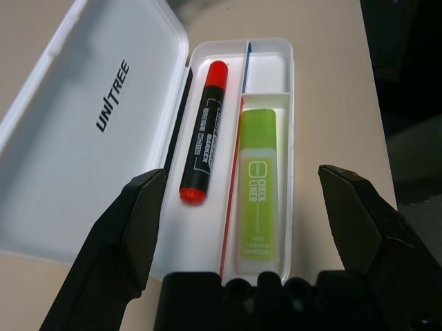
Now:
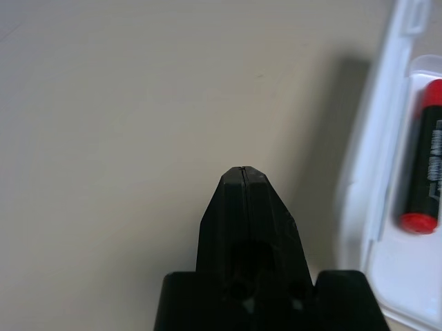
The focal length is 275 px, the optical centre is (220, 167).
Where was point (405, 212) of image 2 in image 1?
[180, 187]
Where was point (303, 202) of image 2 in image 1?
hidden
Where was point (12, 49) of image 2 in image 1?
out of view
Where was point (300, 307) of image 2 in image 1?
on the gripper
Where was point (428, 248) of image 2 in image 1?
[198, 213]
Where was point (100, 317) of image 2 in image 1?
out of view
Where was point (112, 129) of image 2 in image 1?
out of view
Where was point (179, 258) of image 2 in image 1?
out of view
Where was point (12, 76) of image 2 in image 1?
out of view
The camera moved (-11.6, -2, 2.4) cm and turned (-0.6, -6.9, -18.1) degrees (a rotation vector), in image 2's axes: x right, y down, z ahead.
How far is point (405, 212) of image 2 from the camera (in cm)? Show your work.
In image 1: (180, 187)
Lens distortion: small
Corrected for the turn = (180, 187) rotated by (0.6, 6.9, 18.1) degrees = (209, 176)
Parallax in x = 209 - 405 = -196 px
Pixels from centre = 209 - 220 = -11 px
Depth = (focal length · move right - pixels from centre · move ahead) / parallax = (275 · (-11.6) - (-11) · 2.4) / (-196) = (-3190 - (-26.4)) / (-196) = -3163.6 / (-196) = 16.1 cm
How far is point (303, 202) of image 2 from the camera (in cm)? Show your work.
In image 1: hidden, so can't triangulate
Depth by eye ≈ 17.4 cm
